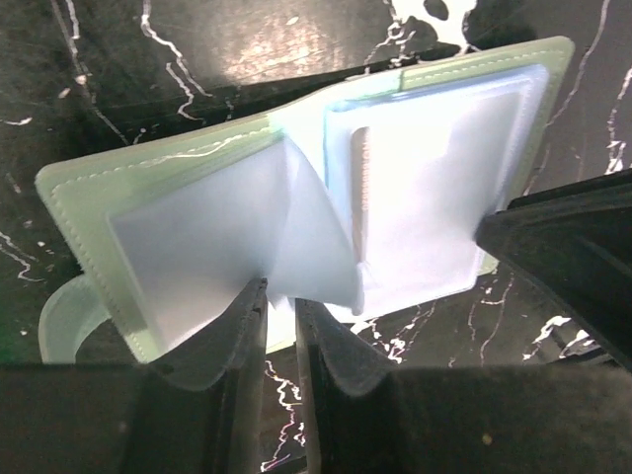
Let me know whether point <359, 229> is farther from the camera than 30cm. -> Nope
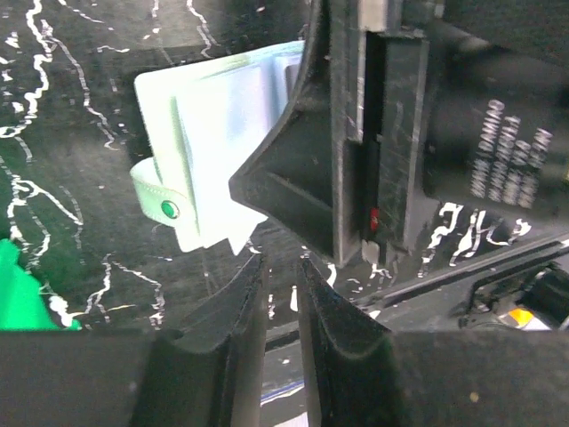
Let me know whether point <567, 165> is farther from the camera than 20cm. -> Nope
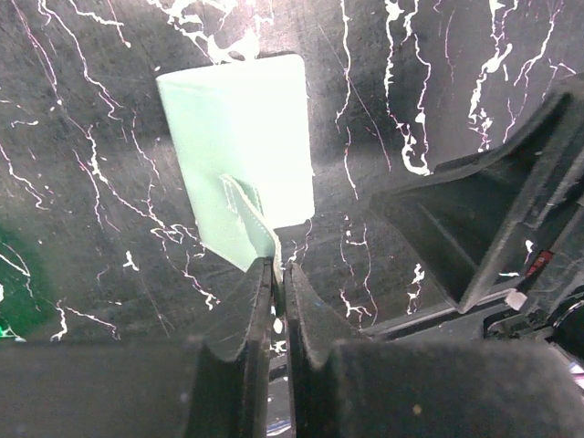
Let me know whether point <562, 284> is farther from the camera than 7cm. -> Yep
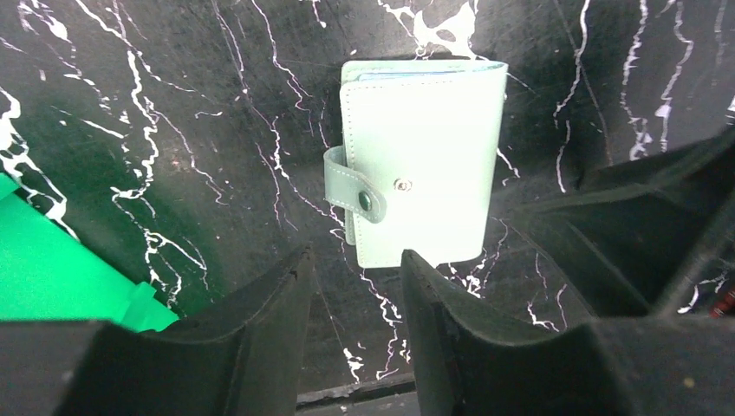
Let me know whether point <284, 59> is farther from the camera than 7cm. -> Yep
